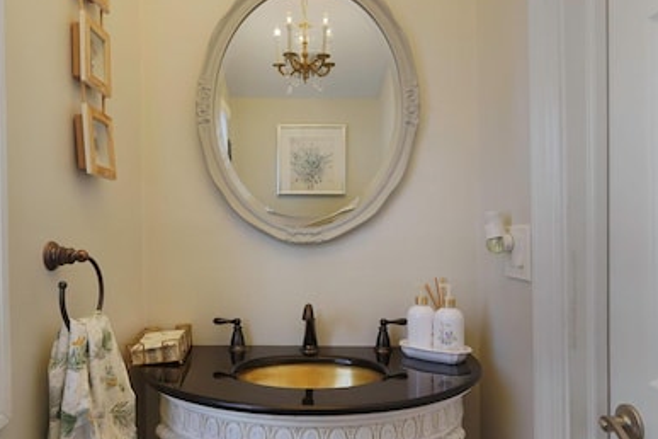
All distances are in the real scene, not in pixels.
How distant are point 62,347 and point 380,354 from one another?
2.74 feet

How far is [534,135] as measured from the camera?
3.41 ft

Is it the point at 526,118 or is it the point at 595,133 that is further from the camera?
the point at 526,118

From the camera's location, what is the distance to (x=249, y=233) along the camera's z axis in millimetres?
1367

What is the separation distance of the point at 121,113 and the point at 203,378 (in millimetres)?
779

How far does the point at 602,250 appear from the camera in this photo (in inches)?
36.2

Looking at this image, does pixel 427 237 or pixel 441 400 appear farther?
pixel 427 237

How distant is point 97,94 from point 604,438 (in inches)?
55.1

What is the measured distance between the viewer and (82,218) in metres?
0.99

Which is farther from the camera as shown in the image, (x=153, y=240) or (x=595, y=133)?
(x=153, y=240)

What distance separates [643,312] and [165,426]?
3.49ft

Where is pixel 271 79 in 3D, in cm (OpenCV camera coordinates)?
(-19, -45, 137)

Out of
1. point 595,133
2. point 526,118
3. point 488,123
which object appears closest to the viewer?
point 595,133

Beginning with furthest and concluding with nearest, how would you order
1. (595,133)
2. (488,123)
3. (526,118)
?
(488,123)
(526,118)
(595,133)

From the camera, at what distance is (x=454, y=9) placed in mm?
1411

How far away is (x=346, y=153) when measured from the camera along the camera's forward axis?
54.2 inches

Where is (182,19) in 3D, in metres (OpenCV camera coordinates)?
(-0.47, -0.64, 1.37)

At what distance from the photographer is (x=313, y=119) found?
1.38 metres

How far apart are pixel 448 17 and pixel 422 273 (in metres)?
0.82

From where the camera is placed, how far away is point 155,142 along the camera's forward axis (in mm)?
1360

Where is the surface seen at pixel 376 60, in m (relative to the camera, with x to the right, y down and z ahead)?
(0.15, -0.50, 1.38)

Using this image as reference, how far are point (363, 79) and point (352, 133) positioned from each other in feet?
0.58

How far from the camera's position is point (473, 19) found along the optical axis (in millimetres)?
1407
